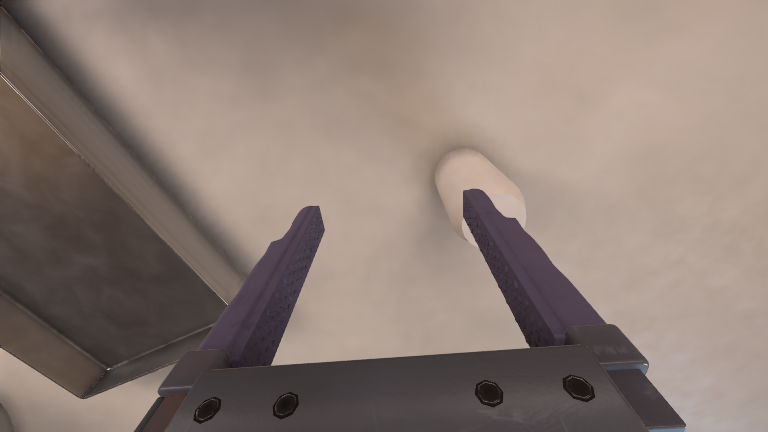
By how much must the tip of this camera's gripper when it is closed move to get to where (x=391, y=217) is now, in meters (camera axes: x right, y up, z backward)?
(0.006, -0.005, -0.235)

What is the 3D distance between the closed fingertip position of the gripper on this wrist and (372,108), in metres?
0.212

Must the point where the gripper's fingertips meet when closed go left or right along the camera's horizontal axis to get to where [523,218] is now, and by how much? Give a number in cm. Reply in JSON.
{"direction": "right", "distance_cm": 11.8}

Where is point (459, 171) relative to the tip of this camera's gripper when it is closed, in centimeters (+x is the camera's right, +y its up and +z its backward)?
(7.3, 4.3, -13.2)

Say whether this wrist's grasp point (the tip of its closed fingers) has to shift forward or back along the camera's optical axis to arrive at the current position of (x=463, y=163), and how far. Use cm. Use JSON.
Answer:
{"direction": "forward", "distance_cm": 14.3}

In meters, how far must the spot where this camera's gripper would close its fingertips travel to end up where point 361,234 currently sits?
0.253

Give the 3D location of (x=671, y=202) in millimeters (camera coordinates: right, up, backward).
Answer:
(379, 18, -385)

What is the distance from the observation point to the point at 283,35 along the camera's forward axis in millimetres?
310

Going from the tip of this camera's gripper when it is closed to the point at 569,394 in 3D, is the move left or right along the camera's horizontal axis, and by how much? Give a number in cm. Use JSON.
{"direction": "right", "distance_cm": 2.7}

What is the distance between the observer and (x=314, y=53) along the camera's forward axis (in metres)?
0.317

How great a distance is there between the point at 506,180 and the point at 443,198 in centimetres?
7.1

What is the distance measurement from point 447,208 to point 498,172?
0.059 m

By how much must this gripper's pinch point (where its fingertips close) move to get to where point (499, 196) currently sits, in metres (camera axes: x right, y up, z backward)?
(0.093, 0.014, -0.079)

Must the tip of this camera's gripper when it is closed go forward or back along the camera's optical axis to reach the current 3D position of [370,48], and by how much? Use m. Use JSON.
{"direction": "forward", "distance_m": 0.145}

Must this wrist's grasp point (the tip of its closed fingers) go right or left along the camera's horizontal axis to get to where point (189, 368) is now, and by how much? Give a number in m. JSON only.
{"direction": "left", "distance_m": 0.053}

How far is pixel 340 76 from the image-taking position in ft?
1.070

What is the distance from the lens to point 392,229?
41.2 centimetres

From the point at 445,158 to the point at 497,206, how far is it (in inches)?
4.88

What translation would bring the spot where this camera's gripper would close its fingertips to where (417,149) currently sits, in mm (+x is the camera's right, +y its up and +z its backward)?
(37, 79, -193)

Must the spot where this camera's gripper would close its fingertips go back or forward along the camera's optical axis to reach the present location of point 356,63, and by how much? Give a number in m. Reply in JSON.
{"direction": "forward", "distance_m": 0.152}
